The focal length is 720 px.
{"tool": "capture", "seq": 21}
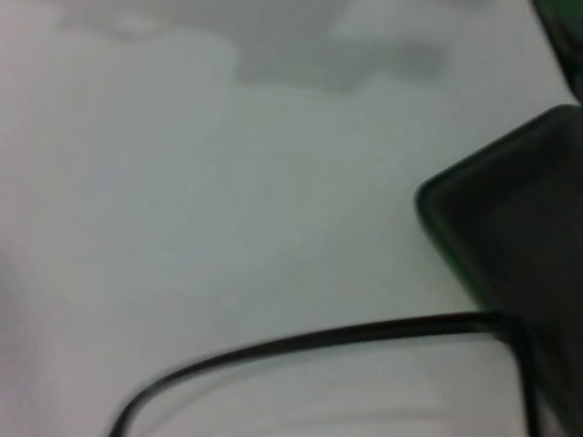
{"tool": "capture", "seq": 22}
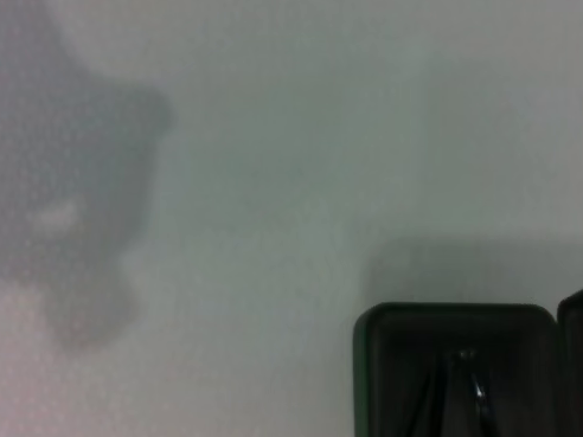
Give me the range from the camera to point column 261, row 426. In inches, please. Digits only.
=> 8.5
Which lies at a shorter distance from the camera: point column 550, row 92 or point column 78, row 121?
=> point column 78, row 121
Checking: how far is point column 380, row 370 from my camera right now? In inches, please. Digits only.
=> 8.3
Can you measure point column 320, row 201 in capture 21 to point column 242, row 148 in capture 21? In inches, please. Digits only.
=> 1.5
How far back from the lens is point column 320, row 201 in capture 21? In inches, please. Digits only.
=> 10.0
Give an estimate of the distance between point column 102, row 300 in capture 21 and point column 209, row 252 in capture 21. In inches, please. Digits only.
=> 1.6
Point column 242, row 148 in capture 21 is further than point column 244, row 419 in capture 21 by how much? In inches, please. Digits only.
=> 2.0
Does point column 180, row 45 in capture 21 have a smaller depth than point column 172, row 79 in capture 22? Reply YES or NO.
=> NO
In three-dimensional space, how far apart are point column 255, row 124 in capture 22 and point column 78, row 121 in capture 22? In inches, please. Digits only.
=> 2.1
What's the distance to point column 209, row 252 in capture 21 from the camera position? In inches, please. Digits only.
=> 10.1
